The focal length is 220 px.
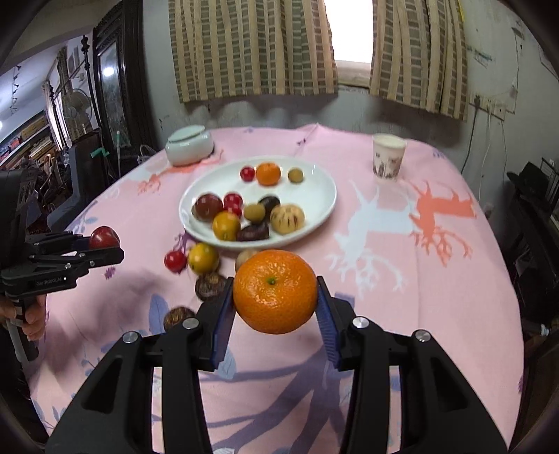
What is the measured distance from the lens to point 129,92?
37.55 inches

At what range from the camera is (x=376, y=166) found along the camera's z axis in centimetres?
38.1

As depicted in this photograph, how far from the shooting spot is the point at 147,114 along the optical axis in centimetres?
118.2

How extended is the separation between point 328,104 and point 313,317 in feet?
3.317

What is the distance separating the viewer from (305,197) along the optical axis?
0.360m

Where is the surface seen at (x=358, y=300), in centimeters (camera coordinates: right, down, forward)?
(9.0, 7.9, 21.5)

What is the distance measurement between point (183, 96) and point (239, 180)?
1055mm

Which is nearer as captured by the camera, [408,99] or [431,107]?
[431,107]

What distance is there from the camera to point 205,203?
0.913 feet

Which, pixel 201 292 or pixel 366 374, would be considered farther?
pixel 201 292

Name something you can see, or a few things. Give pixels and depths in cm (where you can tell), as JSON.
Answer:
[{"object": "pink printed tablecloth", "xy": [402, 279], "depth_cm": 22.0}, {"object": "fan", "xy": [79, 105]}, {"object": "round orange mandarin", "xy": [275, 291], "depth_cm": 9.8}]

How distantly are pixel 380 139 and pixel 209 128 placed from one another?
3.838ft

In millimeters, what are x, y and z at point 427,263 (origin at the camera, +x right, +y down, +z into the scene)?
(195, 46, 227)

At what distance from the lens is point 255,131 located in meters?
0.650

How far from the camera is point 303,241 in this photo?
291 mm

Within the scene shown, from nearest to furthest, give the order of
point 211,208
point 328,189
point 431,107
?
1. point 211,208
2. point 328,189
3. point 431,107

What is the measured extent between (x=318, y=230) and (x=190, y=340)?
0.845ft

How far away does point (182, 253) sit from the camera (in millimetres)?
270
